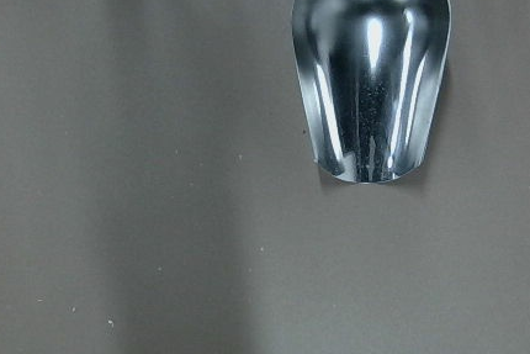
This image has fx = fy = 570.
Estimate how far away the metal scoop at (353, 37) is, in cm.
34.6
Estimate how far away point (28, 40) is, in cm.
39.1
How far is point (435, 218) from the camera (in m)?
0.379
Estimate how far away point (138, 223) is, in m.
0.386
